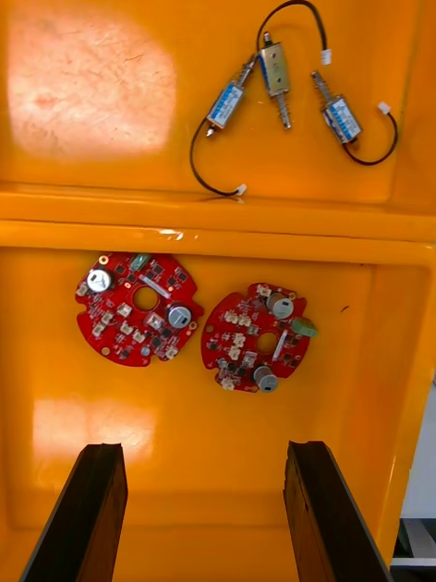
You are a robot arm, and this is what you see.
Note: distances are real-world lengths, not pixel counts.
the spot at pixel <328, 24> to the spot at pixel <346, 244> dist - 15.6 cm.
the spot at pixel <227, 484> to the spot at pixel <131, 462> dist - 9.0 cm.
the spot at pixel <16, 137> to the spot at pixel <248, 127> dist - 16.3 cm.
